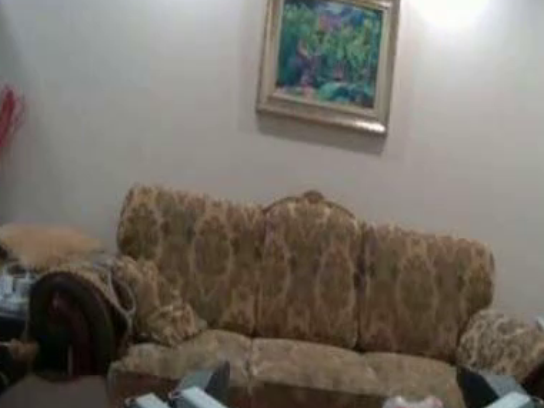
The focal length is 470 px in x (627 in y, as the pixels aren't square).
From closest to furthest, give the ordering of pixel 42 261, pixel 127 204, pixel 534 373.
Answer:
pixel 534 373, pixel 42 261, pixel 127 204

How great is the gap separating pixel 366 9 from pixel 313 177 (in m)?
0.827

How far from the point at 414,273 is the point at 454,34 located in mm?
1188

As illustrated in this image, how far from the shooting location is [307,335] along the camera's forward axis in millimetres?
2401

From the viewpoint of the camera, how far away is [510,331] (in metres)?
2.075

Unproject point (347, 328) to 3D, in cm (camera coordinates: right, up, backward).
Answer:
(40.7, -49.7, -243.0)

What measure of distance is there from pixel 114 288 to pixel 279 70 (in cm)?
136.8

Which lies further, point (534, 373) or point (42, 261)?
point (42, 261)

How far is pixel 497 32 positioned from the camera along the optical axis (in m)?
2.823

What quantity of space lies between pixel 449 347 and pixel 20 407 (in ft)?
6.583

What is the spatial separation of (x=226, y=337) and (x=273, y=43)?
132.6 centimetres

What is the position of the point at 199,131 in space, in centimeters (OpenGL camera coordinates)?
(-41.9, 31.9, -279.5)

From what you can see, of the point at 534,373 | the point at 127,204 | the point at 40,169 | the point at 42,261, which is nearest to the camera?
the point at 534,373

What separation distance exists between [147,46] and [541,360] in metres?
2.392

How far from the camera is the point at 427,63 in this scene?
2.816 m

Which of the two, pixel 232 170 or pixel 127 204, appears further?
pixel 232 170

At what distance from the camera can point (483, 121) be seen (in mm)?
2819

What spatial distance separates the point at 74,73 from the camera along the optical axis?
278.5 centimetres

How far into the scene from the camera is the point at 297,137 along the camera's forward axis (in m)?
2.805

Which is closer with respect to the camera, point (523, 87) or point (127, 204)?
point (127, 204)

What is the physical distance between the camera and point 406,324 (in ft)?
7.943

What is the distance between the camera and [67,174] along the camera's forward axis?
2.781 m

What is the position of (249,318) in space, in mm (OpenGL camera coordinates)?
(-112, -448, -2427)
